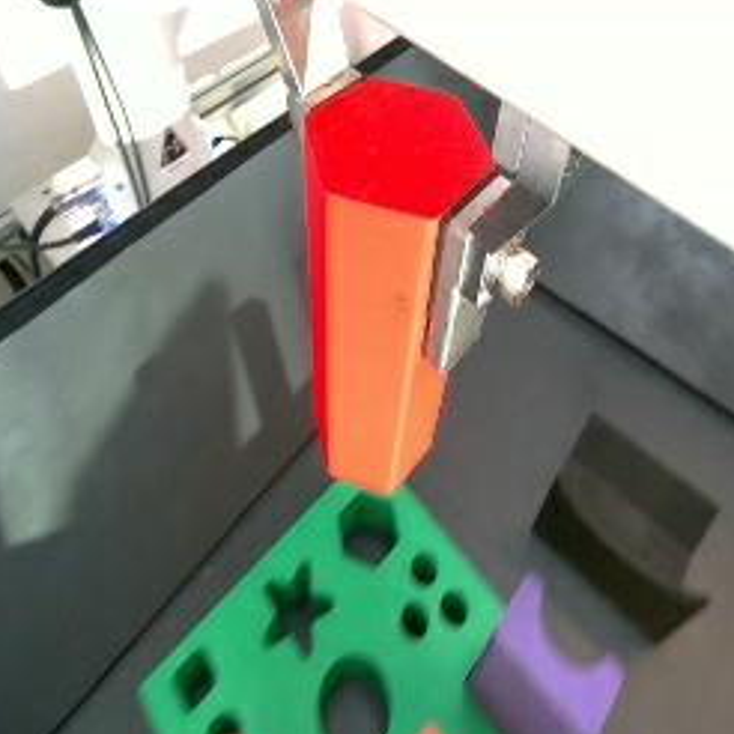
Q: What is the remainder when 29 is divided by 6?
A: It's 5.
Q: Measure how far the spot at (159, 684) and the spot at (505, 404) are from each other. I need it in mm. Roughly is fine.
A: 379 mm.
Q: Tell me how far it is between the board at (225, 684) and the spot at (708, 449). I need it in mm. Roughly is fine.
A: 492 mm.
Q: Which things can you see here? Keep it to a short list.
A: Hexagonal prism, metal gripper, board with holes, purple block, dark curved block, cables
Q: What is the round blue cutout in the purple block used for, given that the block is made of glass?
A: The purple block doesn't look like glass.
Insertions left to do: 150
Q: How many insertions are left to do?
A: There are 150 insertions left to do.
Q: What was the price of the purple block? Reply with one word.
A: Unknown
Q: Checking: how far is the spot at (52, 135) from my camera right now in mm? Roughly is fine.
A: 787 mm.
